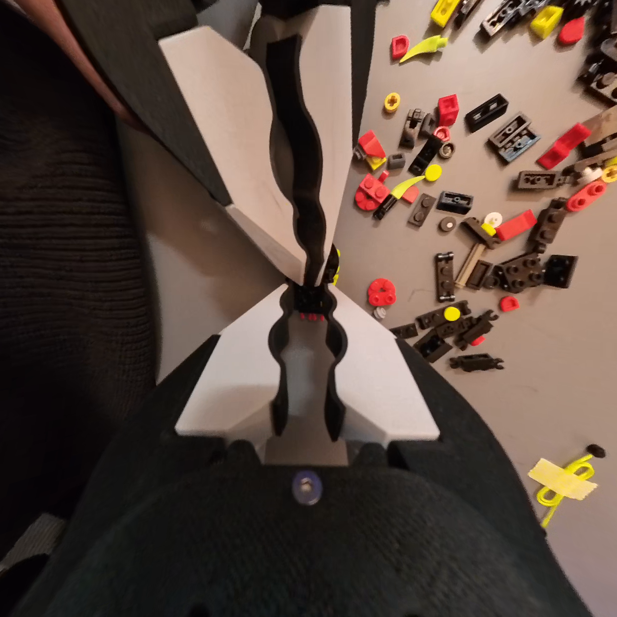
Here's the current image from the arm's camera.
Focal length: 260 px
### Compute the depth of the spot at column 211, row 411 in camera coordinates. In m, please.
~0.068 metres.

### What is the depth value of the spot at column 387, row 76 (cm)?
~13.5 centimetres.

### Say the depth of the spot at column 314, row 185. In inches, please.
~4.1 inches.

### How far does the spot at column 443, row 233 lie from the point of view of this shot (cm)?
~14.7 centimetres.

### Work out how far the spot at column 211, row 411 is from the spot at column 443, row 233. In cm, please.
~14.7 centimetres.

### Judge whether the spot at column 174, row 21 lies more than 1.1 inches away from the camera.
Yes.

